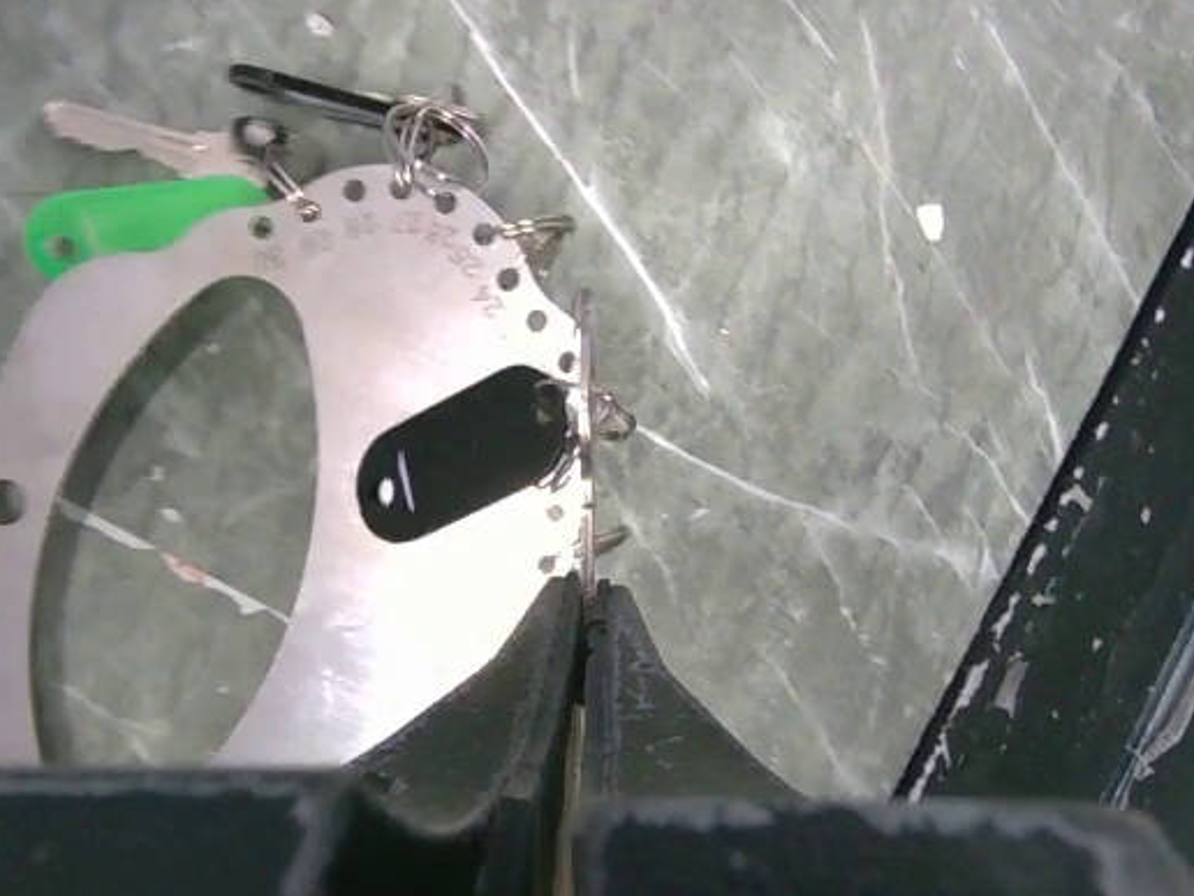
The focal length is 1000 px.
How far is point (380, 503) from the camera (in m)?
0.210
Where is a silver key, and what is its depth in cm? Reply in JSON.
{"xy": [197, 153], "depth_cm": 21.0}
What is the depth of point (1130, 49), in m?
0.290
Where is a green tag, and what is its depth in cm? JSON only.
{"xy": [86, 223], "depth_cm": 19.5}
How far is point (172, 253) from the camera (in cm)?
19.7
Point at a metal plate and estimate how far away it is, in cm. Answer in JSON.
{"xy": [380, 269], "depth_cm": 20.4}
